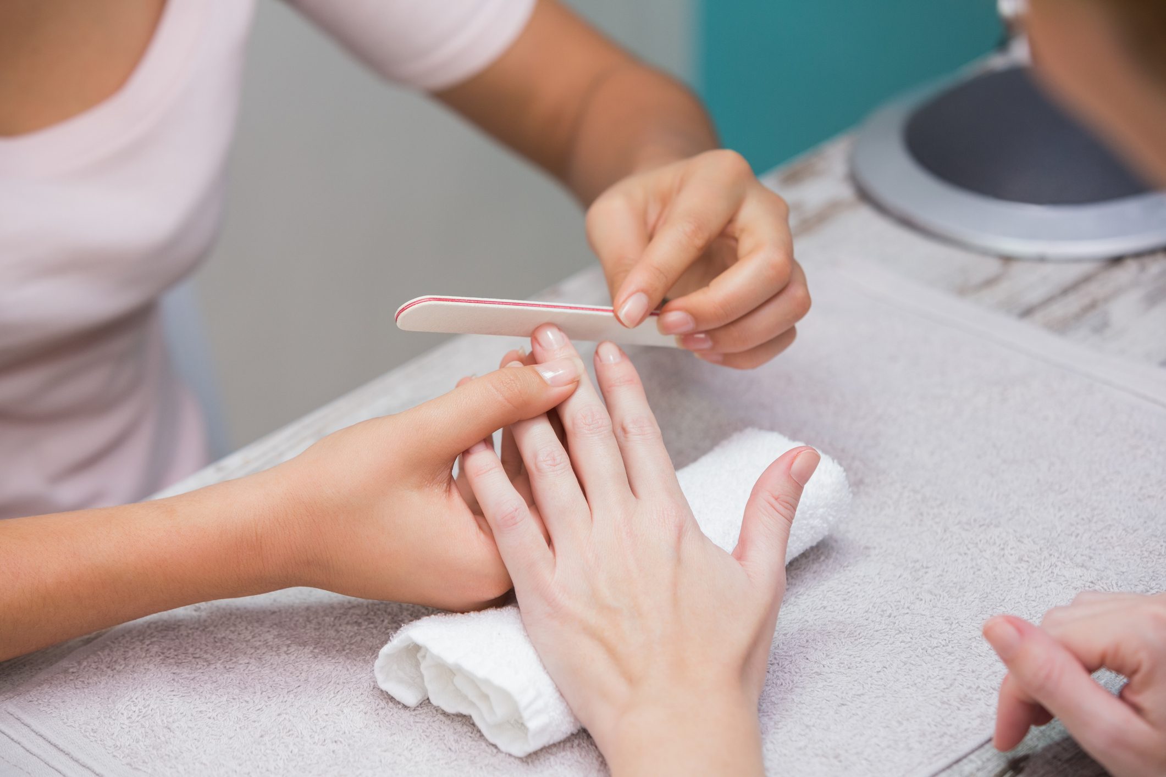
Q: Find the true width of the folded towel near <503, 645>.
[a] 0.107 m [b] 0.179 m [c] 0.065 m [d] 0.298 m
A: c
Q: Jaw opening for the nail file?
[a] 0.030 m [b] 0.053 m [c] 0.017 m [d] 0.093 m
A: c
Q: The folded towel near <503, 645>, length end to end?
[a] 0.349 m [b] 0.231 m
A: b
